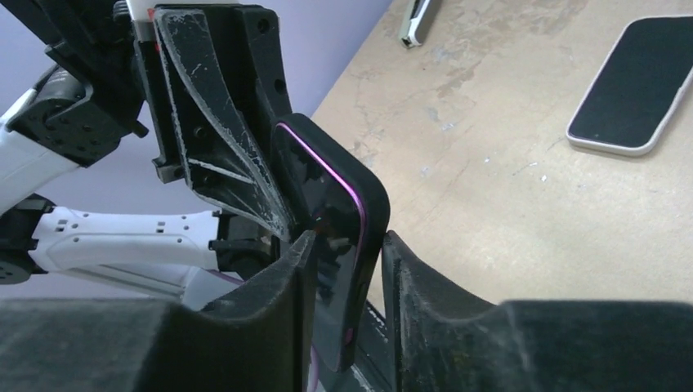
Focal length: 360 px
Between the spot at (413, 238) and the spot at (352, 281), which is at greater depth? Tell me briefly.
The spot at (413, 238), I'd say.
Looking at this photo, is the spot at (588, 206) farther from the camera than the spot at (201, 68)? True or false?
True
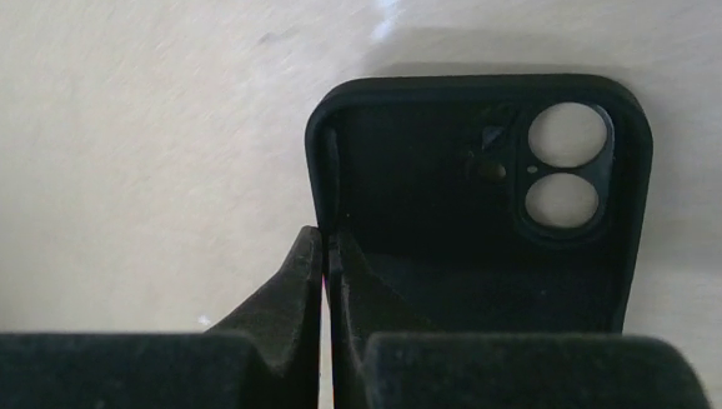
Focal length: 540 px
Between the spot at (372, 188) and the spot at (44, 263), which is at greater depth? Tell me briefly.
The spot at (44, 263), I'd say.
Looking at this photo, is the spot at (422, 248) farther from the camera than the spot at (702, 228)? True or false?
True
